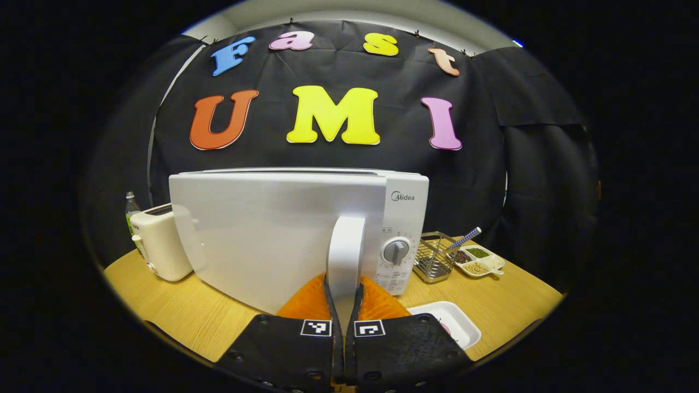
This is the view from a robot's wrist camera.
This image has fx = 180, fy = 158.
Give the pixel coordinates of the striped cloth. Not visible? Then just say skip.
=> skip
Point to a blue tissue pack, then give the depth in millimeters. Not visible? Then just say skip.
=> skip
